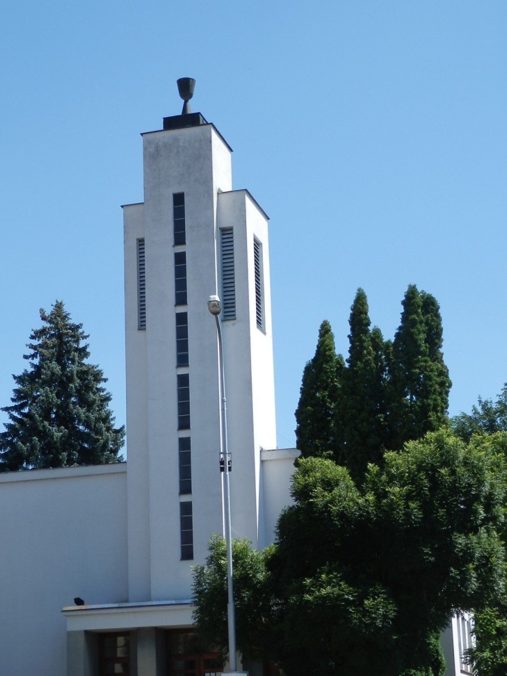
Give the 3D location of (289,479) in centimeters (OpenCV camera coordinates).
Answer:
(114, 444, 3420)

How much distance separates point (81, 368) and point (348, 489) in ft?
104

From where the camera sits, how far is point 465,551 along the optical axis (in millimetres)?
22166

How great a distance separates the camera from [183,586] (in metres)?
33.2

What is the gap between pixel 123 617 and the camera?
106 ft

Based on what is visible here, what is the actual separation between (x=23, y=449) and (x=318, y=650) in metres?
30.9

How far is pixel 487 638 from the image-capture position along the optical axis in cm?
3186

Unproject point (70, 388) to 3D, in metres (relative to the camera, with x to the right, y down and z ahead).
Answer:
(-8.89, 2.46, 52.68)

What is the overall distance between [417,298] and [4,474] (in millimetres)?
14942

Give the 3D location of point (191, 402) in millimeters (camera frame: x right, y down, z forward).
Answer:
(-1956, 2055, 34422)

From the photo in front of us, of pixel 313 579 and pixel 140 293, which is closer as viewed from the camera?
pixel 313 579

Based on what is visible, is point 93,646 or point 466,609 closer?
point 466,609

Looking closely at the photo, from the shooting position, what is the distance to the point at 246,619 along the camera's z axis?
23522mm

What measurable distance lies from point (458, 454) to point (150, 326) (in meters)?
14.6

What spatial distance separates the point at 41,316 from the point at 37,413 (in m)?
5.62

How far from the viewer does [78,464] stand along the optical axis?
171 feet

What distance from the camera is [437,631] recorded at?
23212mm

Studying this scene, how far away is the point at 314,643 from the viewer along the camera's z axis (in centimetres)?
2150

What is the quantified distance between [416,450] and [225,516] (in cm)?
436

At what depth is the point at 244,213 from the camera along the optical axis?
35384 mm
